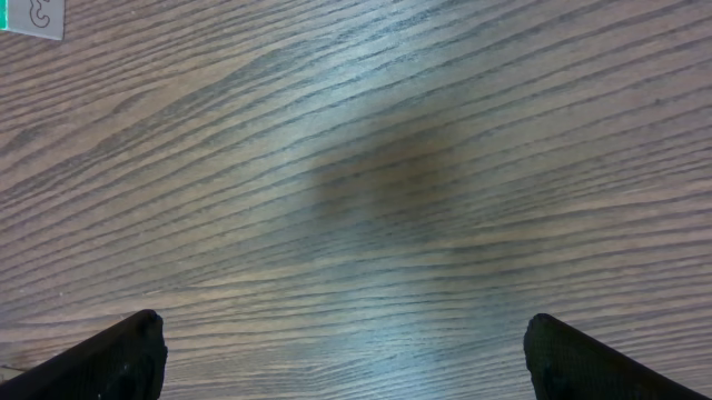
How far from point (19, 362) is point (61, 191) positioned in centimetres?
14.6

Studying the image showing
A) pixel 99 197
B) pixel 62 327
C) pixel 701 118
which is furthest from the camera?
pixel 62 327

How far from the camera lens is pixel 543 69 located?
0.572ft

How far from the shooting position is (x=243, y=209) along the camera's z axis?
0.693 feet

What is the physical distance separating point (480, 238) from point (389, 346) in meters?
0.088

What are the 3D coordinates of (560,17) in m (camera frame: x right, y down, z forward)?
(0.097, -0.085, 0.168)

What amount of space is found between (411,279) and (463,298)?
0.107 feet

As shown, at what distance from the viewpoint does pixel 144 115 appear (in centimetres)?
20.3

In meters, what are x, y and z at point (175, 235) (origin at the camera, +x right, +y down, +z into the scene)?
(-0.109, 0.022, 0.221)

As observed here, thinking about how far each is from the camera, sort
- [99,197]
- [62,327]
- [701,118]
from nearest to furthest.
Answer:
[701,118] → [99,197] → [62,327]

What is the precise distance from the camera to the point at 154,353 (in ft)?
0.287

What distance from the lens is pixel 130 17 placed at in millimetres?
189

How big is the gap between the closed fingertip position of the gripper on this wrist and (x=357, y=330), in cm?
13.8

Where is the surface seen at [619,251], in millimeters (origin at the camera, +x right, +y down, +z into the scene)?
(144, 29, 194)

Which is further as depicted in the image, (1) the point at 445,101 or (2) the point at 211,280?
(2) the point at 211,280

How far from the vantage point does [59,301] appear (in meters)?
0.244

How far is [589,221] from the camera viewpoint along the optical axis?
19.1cm

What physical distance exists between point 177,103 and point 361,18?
110mm

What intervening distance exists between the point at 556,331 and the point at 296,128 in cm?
15.3

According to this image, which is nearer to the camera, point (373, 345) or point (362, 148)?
point (362, 148)

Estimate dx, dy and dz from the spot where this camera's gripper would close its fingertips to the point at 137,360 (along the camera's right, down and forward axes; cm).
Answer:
(-4.8, 0.2, -1.4)

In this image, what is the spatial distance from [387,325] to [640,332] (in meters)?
0.144

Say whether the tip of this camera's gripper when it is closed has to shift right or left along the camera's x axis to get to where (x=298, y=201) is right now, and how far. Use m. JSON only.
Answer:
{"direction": "left", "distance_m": 0.031}

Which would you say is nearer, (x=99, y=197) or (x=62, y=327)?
(x=99, y=197)

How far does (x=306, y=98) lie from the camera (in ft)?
0.624

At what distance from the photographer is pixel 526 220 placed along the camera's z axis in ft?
0.639

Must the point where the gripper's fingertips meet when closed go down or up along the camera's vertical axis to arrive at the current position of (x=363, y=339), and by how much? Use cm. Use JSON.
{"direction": "down", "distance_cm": 5.4}
